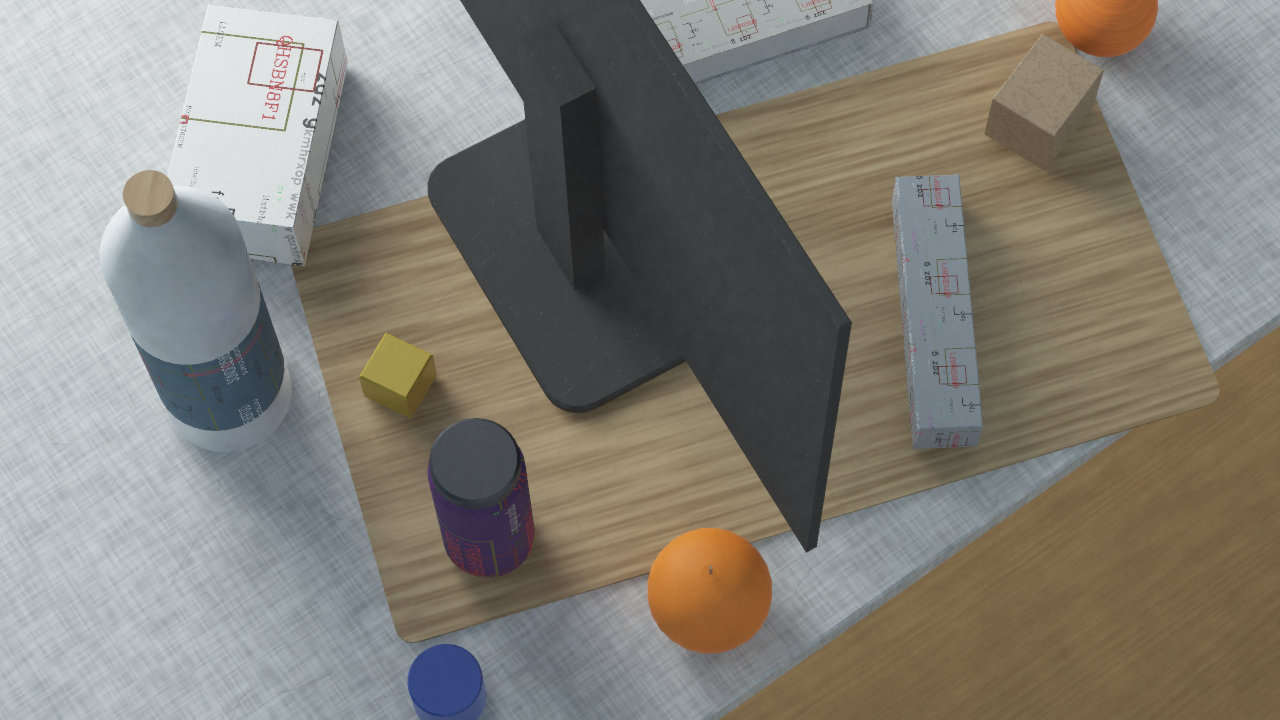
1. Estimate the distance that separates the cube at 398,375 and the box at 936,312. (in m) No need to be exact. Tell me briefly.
Best guess: 0.4 metres.
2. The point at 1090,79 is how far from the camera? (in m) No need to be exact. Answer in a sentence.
It's roughly 1.9 metres from the lens.
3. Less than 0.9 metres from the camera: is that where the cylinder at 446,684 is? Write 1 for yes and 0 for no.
0
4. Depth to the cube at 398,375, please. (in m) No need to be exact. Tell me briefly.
1.8 metres from the camera.
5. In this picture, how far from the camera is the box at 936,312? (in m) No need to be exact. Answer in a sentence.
It's roughly 1.8 metres from the lens.
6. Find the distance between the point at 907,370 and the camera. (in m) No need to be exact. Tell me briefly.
Depth: 1.8 metres.
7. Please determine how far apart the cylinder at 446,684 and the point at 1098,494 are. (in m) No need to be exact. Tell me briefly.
Roughly 1.1 metres.
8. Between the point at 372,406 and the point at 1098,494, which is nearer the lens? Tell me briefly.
The point at 372,406, by the look of it.
